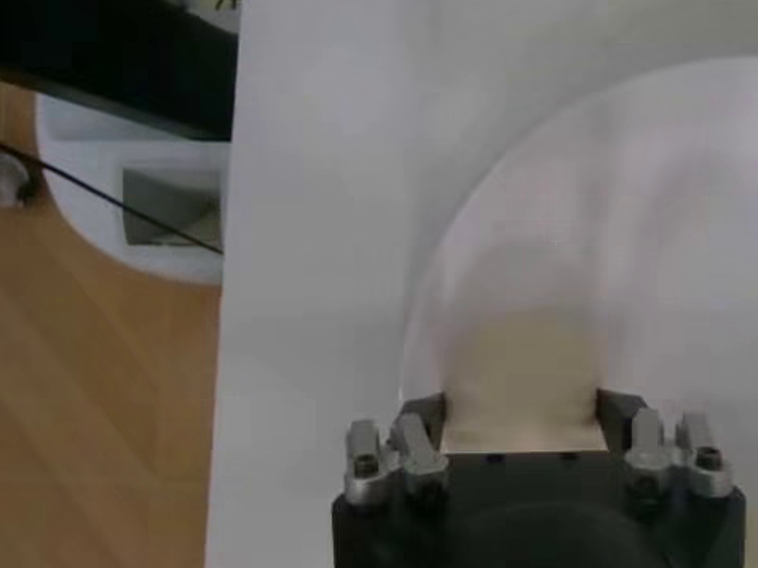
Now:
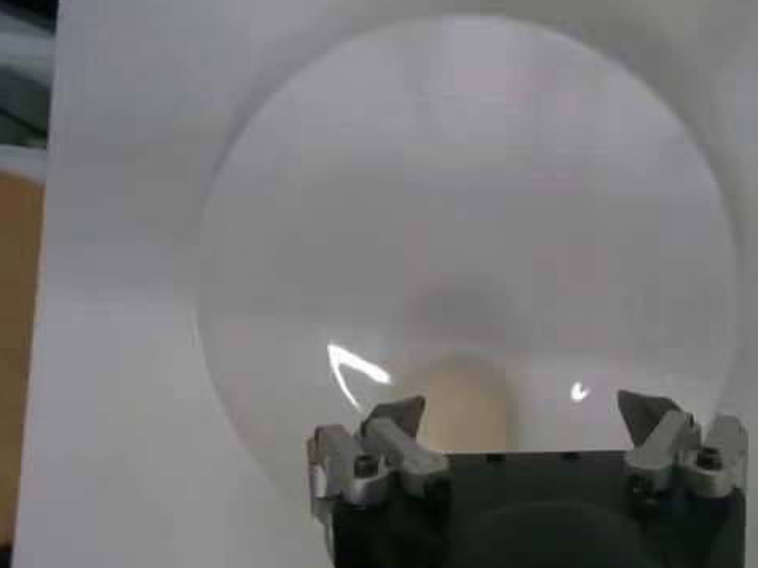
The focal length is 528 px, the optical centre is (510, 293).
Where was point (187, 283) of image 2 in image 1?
[379, 406]
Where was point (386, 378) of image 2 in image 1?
hidden
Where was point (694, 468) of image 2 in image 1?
on the gripper
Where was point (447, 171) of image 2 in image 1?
[689, 250]
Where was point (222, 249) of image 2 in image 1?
[429, 367]
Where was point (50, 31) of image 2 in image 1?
[180, 135]
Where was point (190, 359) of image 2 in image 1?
hidden
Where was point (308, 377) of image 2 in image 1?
hidden
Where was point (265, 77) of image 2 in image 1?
[458, 158]
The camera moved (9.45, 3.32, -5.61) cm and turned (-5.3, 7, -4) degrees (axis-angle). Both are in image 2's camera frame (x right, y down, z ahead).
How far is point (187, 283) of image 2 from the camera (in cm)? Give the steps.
Match in image 1: (379, 406)
Lens distortion: small
Corrected for the turn = (379, 406) rotated by (5.3, -7, 4) degrees = (304, 347)
Shift in x = 304 - 187 = 117 px
Pixels from centre = 304 - 510 = -206 px
Depth = (focal length * move right - pixels from centre * move ahead) / shift = (528 * 9.45 - (-206) * (-5.61)) / 117 = (4989.6 - 1155.66) / 117 = 3833.94 / 117 = 32.8 cm
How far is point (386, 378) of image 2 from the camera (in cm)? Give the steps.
Match in image 1: hidden, so can't triangulate
Depth by eye ~ 32.0 cm
